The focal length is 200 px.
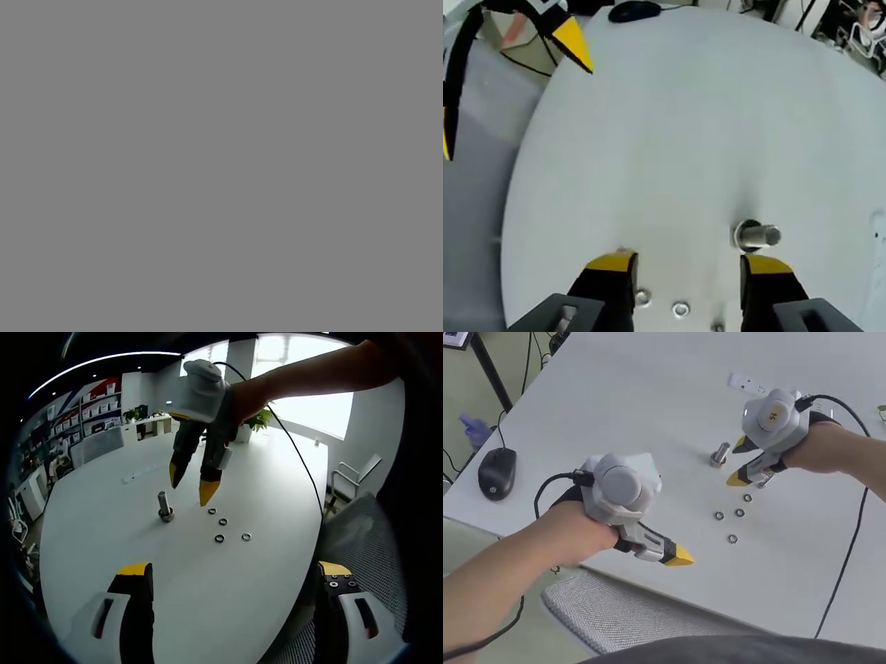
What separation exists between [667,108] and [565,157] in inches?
5.71

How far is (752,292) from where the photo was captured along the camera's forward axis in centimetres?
6.5

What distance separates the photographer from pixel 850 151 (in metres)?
0.23

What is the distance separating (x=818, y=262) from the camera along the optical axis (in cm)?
17.9

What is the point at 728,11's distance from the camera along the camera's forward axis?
348 mm

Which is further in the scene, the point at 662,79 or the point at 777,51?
the point at 777,51

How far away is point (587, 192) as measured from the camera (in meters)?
0.22

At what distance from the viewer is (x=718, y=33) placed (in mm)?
312

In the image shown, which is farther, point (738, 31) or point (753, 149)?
point (738, 31)

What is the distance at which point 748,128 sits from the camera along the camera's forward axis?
240 millimetres

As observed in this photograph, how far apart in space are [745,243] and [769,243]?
4.6cm

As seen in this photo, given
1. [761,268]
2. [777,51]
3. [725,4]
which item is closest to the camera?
[761,268]

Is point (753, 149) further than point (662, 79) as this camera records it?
No

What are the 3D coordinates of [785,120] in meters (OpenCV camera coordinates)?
(0.171, -0.066, 0.245)

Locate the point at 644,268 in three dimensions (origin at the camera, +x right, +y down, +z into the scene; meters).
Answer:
(-0.022, 0.105, 0.190)

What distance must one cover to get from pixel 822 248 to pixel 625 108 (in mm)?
319

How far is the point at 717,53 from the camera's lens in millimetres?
290

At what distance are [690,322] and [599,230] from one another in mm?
142

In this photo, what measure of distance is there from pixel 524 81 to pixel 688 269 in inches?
14.04

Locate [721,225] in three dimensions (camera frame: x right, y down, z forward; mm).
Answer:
(60, 63, 203)

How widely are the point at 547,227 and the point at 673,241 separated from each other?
0.487ft

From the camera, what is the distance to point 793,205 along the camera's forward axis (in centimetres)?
20.6

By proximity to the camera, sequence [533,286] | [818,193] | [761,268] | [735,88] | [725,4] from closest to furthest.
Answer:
[761,268] < [533,286] < [818,193] < [735,88] < [725,4]
